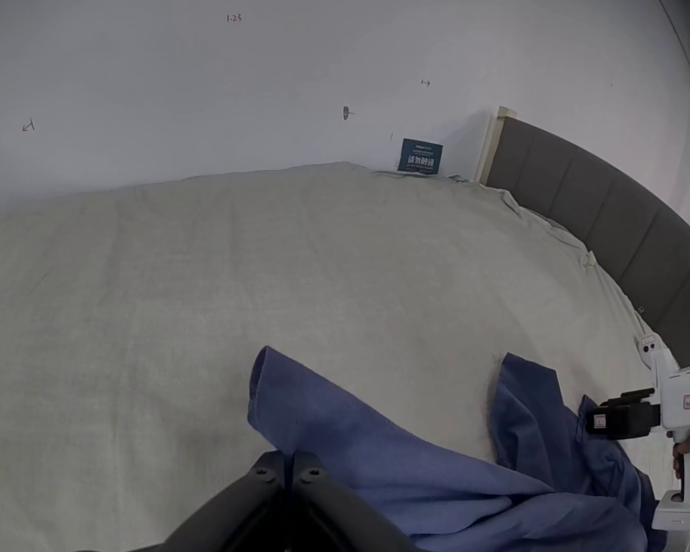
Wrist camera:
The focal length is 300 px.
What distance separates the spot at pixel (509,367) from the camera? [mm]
It's 317 millimetres away.
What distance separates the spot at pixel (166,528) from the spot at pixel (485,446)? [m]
About 0.297 metres, straight-line.
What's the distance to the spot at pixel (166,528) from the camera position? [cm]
It's about 13.1 centimetres away.
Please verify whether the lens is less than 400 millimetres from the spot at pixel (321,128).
Nope.
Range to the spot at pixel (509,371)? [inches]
12.3 inches or so.
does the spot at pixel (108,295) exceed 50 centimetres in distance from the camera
Nope.
